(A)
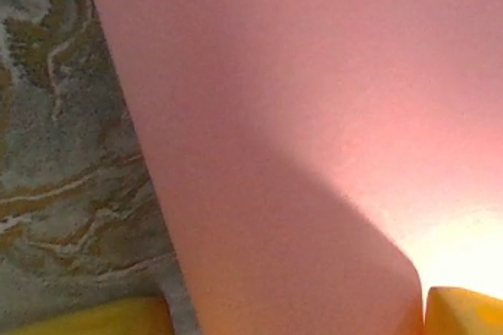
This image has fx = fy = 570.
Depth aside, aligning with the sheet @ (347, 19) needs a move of 0.8 centimetres to the right and 4.8 centimetres up.
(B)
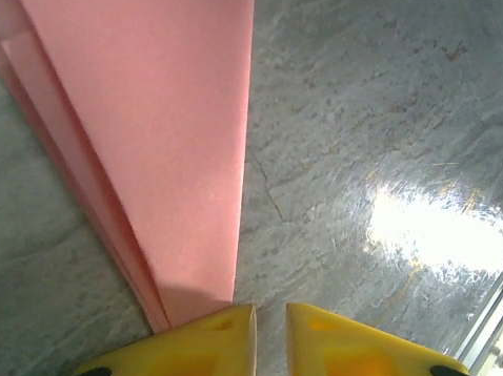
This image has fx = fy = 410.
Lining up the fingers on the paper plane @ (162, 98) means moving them 1.7 centimetres to the left and 5.4 centimetres up.
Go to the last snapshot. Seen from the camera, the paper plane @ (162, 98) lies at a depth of 6.5 centimetres.
